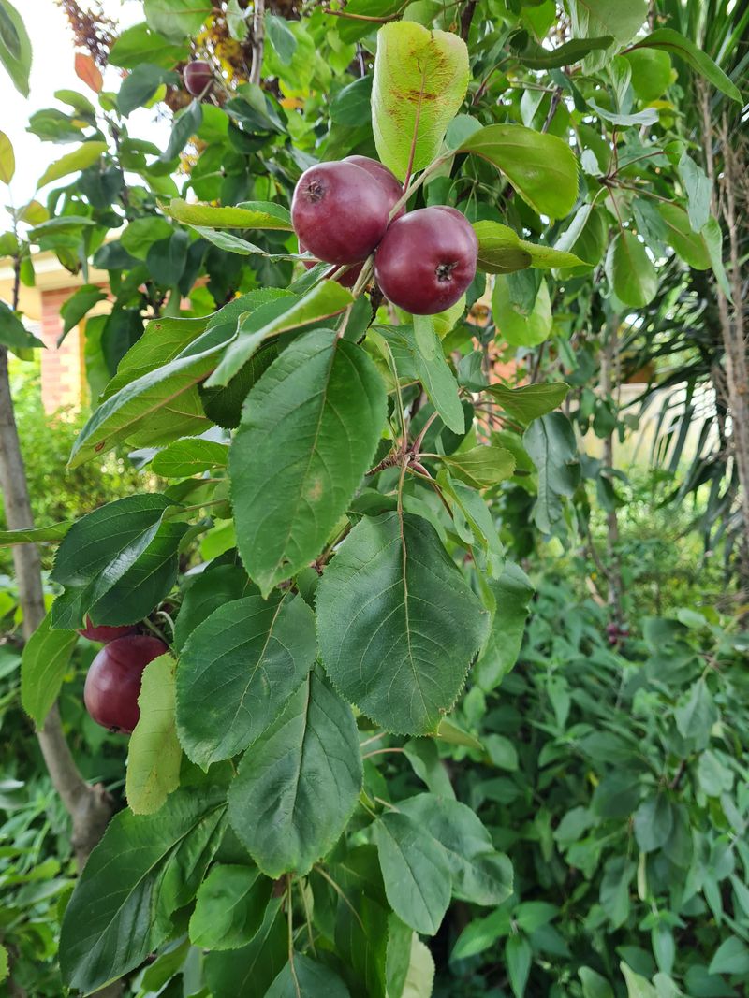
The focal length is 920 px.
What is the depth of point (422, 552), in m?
0.407
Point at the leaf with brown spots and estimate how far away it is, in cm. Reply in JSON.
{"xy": [416, 91], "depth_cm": 36.5}
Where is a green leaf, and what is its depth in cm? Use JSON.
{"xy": [302, 451], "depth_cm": 32.9}
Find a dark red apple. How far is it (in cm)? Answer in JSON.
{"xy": [427, 259], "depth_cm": 35.2}
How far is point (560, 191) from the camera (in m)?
0.397
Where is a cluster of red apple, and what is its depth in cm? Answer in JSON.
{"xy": [395, 241], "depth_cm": 36.2}
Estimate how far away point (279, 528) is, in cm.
32.0
